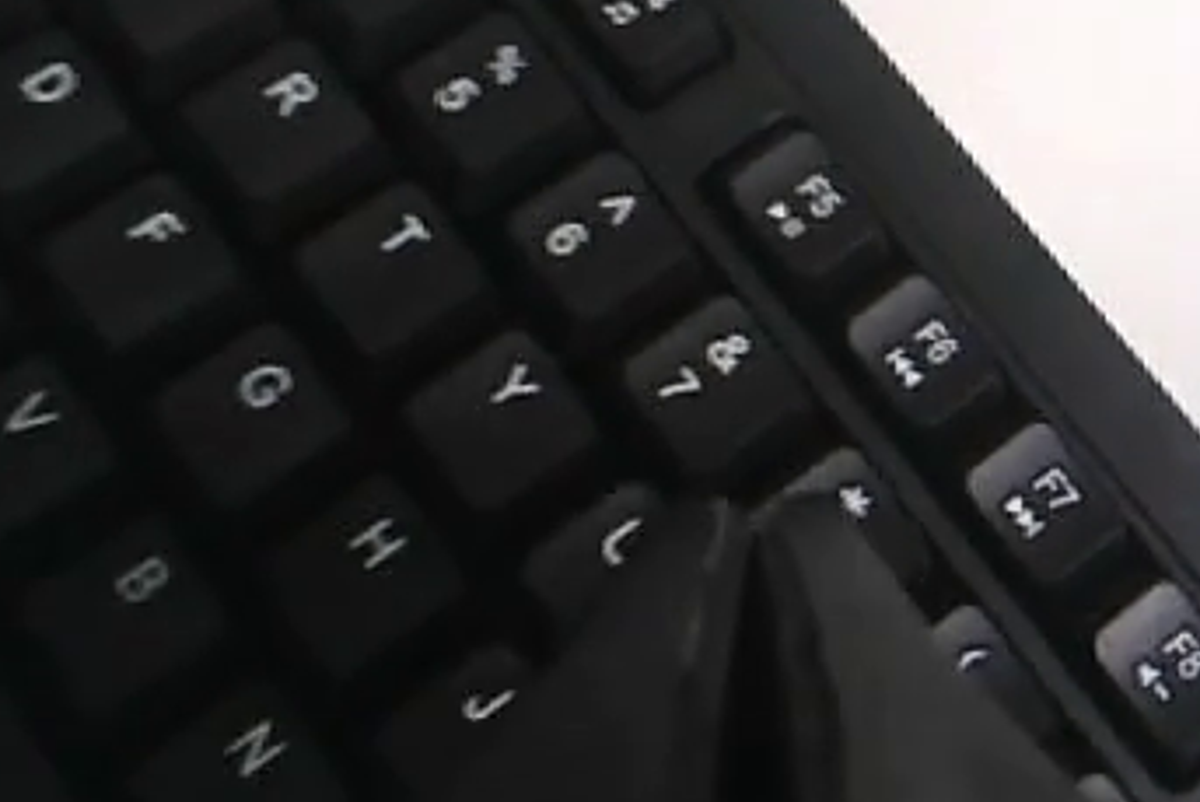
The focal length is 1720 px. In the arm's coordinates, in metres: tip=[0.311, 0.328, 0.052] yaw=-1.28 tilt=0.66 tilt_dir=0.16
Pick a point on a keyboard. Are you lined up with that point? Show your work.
Keyboard: at (243, 155)
Where the gripper would land if it went straight down: (683, 718)
Offset right in the picture ~ -0.045 m
Offset up in the picture ~ 0.053 m
Picture right, in the arm's axes = (cos(yaw), sin(yaw)) = (cos(-1.28), sin(-1.28)) = (0.287, -0.958)
Picture up, in the arm's axes = (-sin(yaw), cos(yaw)) = (0.958, 0.287)
Move = offset right * picture right + offset up * picture up = -0.045 * (0.287, -0.958) + 0.053 * (0.958, 0.287) = (0.038, 0.058) m
Goal = tip + move = (0.311, 0.328) + (0.038, 0.058) = (0.349, 0.386) m
Distance to move = sqrt(0.038**2 + 0.058**2) = 0.069 m
Lined up (within 0.02 m)? 0.069 >= 0.02, so no
